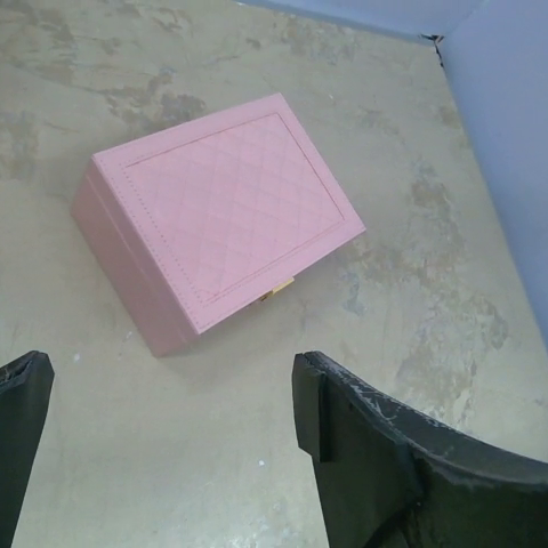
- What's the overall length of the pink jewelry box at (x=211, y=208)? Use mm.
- 247 millimeters or so.
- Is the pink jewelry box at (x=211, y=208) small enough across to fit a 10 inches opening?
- yes
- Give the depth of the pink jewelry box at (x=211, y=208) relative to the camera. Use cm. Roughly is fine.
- That's 43 centimeters.
